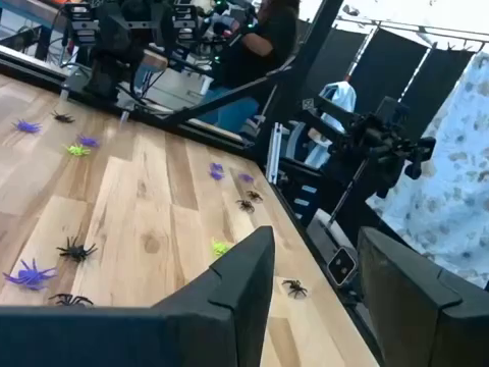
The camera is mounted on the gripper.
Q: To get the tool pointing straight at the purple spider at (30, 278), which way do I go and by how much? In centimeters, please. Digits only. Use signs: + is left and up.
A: [22.4, -10.8]
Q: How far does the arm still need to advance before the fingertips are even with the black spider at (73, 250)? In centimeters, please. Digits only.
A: 17.8
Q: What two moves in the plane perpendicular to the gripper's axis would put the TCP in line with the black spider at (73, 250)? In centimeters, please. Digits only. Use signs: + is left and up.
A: [21.9, -11.0]
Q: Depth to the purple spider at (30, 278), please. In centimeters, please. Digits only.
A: 26.8
